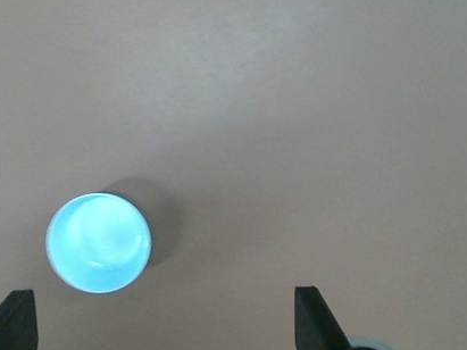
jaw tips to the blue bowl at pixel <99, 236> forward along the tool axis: 38.5 centimetres
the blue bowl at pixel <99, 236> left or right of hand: left
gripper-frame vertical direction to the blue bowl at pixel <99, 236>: down
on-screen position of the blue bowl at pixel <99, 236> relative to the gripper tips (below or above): above
